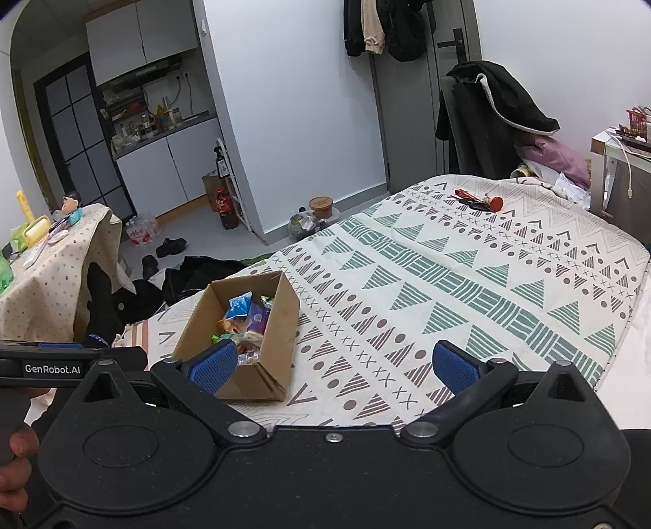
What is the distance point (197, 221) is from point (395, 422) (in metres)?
2.357

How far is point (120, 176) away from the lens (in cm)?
214.0

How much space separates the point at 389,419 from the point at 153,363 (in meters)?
0.444

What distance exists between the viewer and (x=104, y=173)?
230.2 centimetres

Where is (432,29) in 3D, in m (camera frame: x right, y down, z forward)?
(0.482, -1.178, 1.098)

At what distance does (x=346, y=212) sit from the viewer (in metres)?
1.909

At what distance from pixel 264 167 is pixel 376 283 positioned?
47.78 inches

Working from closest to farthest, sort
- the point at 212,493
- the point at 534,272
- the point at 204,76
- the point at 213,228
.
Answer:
the point at 212,493
the point at 534,272
the point at 213,228
the point at 204,76

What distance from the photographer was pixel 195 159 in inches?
93.46

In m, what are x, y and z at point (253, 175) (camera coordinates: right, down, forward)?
(-0.438, -0.496, 1.547)

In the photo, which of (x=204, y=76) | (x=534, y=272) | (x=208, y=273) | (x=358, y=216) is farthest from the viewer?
(x=204, y=76)

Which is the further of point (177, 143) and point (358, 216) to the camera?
point (177, 143)

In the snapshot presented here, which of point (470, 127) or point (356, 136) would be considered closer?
point (470, 127)

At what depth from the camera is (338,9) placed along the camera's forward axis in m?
1.281

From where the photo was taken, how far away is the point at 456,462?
4.5cm

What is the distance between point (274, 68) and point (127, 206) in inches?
89.39

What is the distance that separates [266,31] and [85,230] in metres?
1.325

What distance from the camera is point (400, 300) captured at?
21.18 inches

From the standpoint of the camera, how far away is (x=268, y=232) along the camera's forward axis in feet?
5.684

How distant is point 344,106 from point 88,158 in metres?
2.558

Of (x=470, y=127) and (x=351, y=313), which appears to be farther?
(x=470, y=127)

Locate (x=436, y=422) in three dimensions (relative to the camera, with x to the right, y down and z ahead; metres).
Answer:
(0.023, 0.034, 0.058)

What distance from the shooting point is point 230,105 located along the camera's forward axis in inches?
51.36
